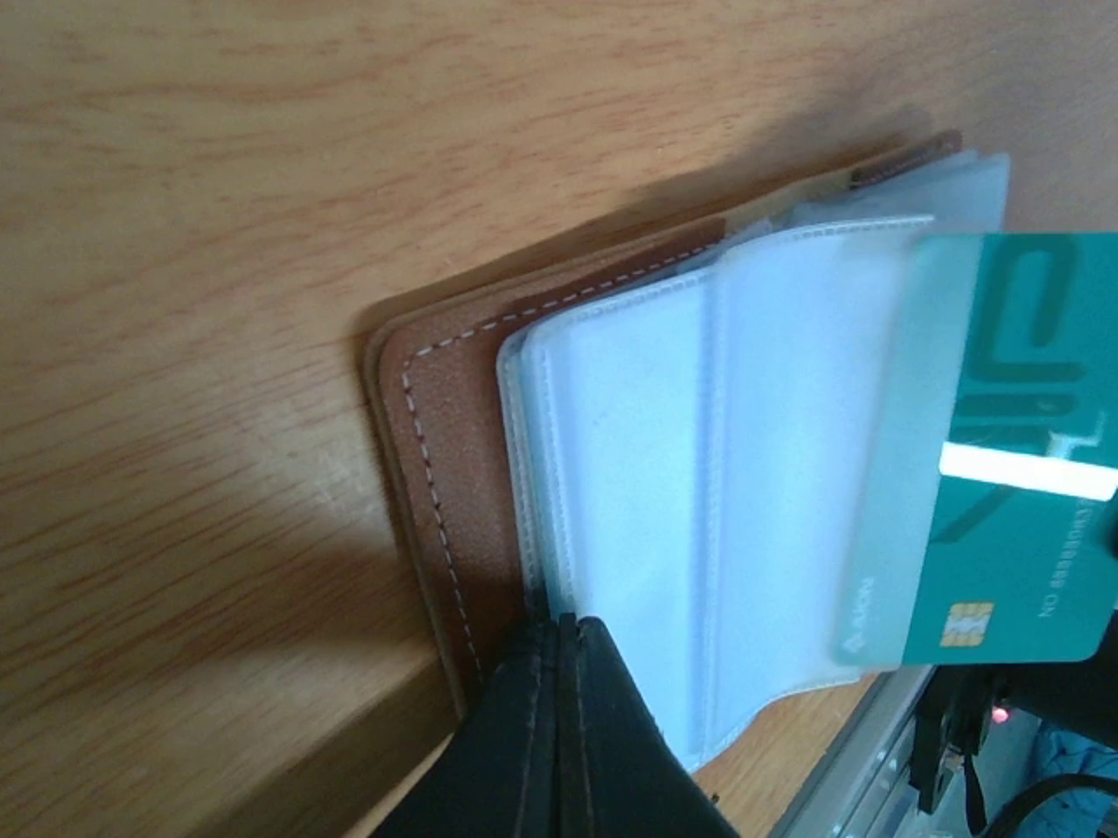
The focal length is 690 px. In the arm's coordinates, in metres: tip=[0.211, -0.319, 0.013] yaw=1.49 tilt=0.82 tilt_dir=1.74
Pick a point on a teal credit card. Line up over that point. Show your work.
Teal credit card: at (1019, 575)
Where the gripper would land: (526, 637)
Gap right in the image ≈ 0.093 m
Gap up in the image ≈ -0.010 m, after correcting for the viewing angle (in raw pixels, the point is above the landing spot)
Image right, in the arm's axes = (cos(yaw), sin(yaw)) = (cos(1.49), sin(1.49)) = (0.081, 0.997)
Image up, in the arm's axes = (-sin(yaw), cos(yaw)) = (-0.997, 0.081)
Move = gap right * image right + gap up * image up = 0.093 * (0.081, 0.997) + (-0.010) * (-0.997, 0.081) = (0.018, 0.092) m
Target = tip + move = (0.211, -0.319) + (0.018, 0.092) = (0.229, -0.227) m
Distance to move = sqrt(0.018^2 + 0.092^2) = 0.094 m
Lined up already (within 0.02 m)? 0.094 >= 0.02, so no
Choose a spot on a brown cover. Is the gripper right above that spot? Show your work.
Brown cover: at (432, 357)
Where the gripper would land: (526, 637)
Gap right in the image ≈ -0.017 m
Gap up in the image ≈ 0.044 m
Image right, in the arm's axes = (cos(yaw), sin(yaw)) = (cos(1.49), sin(1.49)) = (0.081, 0.997)
Image up, in the arm's axes = (-sin(yaw), cos(yaw)) = (-0.997, 0.081)
Move = gap right * image right + gap up * image up = -0.017 * (0.081, 0.997) + 0.044 * (-0.997, 0.081) = (-0.045, -0.013) m
Target = tip + move = (0.211, -0.319) + (-0.045, -0.013) = (0.166, -0.332) m
Distance to move = sqrt((-0.045)^2 + (-0.013)^2) = 0.047 m
Lined up (within 0.02 m)? 0.047 >= 0.02, so no
